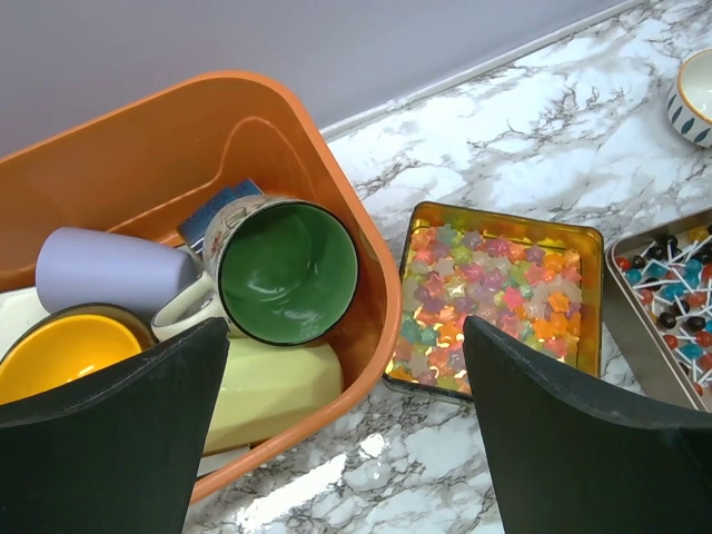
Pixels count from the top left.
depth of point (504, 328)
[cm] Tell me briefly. Depth: 39.9 cm.
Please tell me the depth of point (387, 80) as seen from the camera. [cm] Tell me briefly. 50.7 cm.
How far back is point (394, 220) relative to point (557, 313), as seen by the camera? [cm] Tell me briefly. Point (394, 220) is farther by 6.6 cm.
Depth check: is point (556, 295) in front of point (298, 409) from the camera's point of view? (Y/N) N
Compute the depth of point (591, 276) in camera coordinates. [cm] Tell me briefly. Estimated at 38.4 cm.
